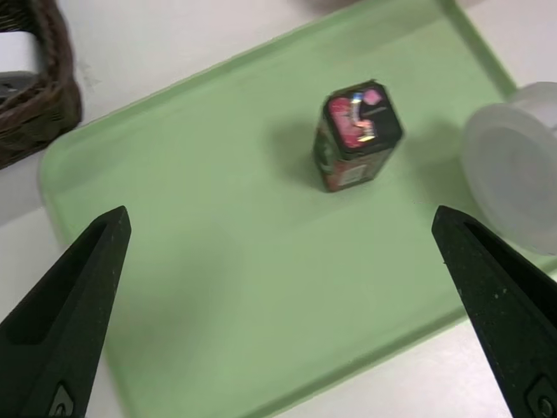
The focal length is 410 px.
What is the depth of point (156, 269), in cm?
32.5
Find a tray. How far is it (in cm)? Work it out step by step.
Position in the image: (252, 254)
Edges: (232, 59), (372, 364)
Size in the image = √((372 - 232)² + (364 - 59)²) = 336 px
True size ≈ 27.4 cm
Depth = focal length · true size / size in the image = 410 · 27.4 / 336 = 33.4 cm
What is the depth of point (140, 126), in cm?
35.4
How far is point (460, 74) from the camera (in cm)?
34.4
